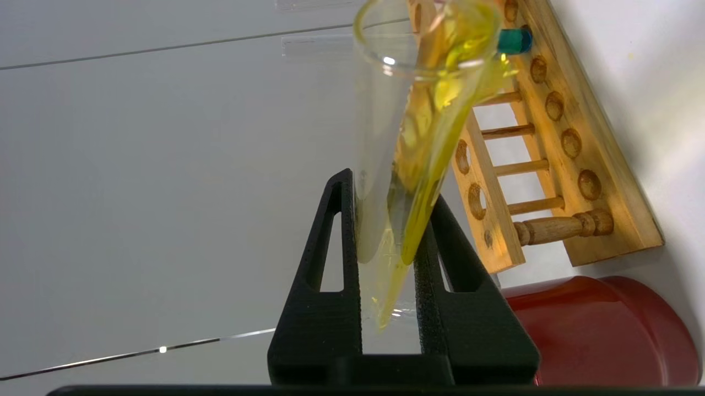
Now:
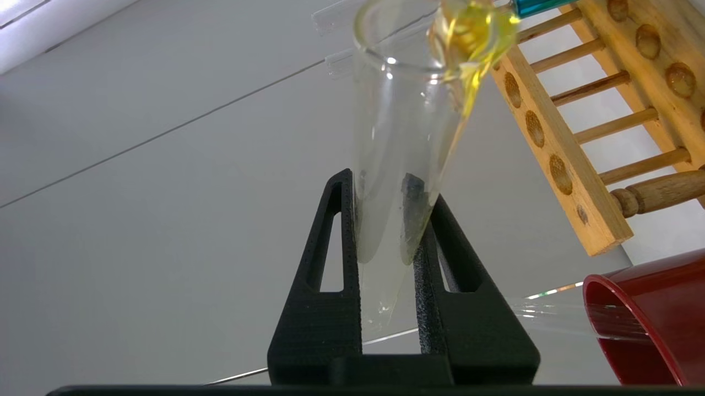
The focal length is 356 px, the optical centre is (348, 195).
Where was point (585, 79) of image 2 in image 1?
[501, 123]
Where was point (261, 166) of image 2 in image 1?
[169, 133]
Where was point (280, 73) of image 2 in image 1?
[211, 38]
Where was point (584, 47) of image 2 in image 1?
[505, 96]
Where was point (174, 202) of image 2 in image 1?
[48, 150]
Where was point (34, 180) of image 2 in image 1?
out of view
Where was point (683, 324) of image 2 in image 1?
[546, 337]
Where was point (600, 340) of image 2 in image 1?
hidden
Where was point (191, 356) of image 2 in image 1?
[37, 335]
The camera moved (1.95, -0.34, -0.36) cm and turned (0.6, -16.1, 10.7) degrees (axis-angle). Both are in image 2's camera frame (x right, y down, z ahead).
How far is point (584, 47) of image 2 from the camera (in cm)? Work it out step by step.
In image 1: (505, 96)
Lens distortion: small
With the camera's turn undone = (505, 96) rotated by (-0.6, 16.1, -10.7) degrees = (617, 40)
Parallax in x = 617 - 584 = 33 px
Pixels from centre = 617 - 348 = 269 px
Depth = (focal length × move right - pixels from centre × move ahead) / parallax = (356 × 1.95 - 269 × (-0.36)) / 33 = (694.2 - (-96.84)) / 33 = 791.04 / 33 = 24.0 cm
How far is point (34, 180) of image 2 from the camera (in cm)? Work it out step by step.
In image 1: out of view, so can't triangulate
Depth by eye ≈ 66.0 cm
